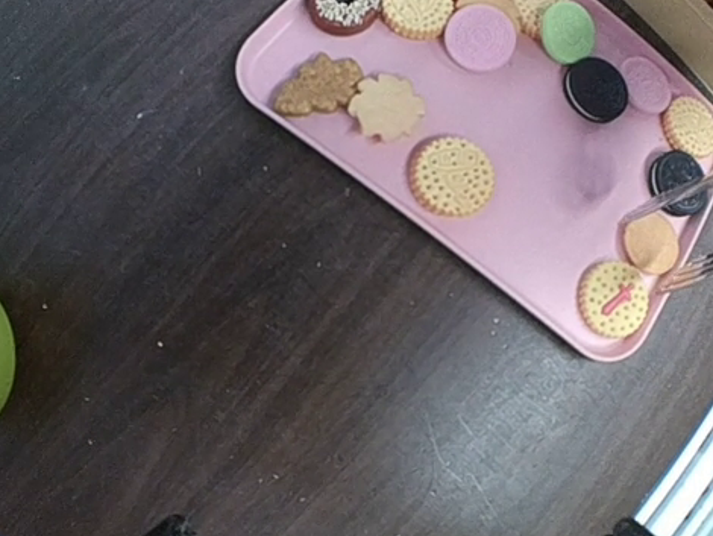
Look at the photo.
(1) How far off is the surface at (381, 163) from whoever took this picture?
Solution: It's about 293mm away.
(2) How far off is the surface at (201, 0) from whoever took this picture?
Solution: It's about 305mm away.
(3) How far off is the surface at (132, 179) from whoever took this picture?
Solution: It's about 288mm away.
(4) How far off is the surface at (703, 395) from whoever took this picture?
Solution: It's about 293mm away.
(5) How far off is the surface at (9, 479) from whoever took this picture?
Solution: It's about 261mm away.
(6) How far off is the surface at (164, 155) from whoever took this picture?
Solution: It's about 291mm away.
